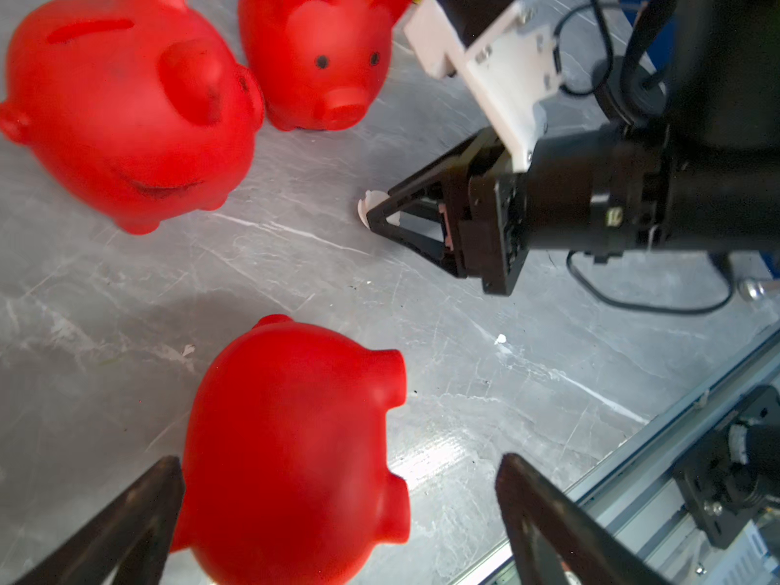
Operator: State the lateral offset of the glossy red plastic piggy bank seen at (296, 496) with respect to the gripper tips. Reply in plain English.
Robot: 0.017m to the left, more or less.
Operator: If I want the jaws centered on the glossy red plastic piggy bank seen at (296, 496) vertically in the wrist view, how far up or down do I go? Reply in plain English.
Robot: 0.030m down in the tool frame.
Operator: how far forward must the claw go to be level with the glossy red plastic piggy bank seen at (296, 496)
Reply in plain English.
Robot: Estimated 0.013m.
